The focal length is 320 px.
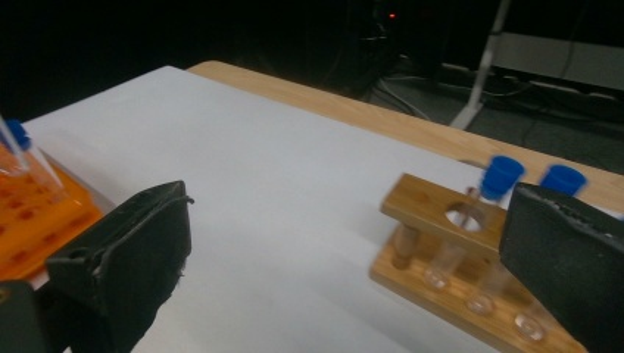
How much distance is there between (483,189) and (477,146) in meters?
0.279

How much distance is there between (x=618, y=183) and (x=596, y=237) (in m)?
0.403

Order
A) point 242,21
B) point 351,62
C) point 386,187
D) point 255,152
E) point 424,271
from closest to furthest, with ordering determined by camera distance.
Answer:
1. point 424,271
2. point 386,187
3. point 255,152
4. point 242,21
5. point 351,62

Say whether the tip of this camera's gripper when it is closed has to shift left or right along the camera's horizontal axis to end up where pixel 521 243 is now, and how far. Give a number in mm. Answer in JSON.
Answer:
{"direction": "right", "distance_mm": 43}

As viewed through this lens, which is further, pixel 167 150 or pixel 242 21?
pixel 242 21

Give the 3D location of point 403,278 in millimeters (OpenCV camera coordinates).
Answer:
(67, 75, 233)

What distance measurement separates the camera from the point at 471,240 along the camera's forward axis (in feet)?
0.561

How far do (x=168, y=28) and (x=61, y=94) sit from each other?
47.4 centimetres

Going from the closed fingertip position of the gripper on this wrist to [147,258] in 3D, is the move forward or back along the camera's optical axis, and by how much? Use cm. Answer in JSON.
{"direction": "back", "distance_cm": 4.5}

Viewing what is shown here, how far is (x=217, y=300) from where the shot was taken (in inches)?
9.47

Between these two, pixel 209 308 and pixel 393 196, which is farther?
pixel 209 308

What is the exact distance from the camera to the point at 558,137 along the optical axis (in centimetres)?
145.6

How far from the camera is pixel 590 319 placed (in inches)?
2.47

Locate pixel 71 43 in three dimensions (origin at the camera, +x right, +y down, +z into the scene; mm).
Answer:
(-707, -390, 934)

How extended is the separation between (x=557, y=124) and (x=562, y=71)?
29.9 centimetres

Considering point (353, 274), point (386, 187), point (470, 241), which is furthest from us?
point (386, 187)

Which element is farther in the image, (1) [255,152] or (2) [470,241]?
(1) [255,152]

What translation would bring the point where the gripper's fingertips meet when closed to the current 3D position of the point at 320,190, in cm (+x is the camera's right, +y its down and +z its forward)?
(0.0, 0.8, 21.5)

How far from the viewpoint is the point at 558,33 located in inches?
58.39

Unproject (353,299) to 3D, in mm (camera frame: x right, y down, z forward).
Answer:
(32, 92, 238)

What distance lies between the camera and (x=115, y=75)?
3.559 feet

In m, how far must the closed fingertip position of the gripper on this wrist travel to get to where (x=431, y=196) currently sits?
0.106

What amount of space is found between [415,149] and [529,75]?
1880mm

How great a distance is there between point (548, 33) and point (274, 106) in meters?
1.659

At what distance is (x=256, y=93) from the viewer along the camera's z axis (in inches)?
21.44

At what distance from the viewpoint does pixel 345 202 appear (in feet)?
1.031

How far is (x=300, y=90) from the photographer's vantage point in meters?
0.550
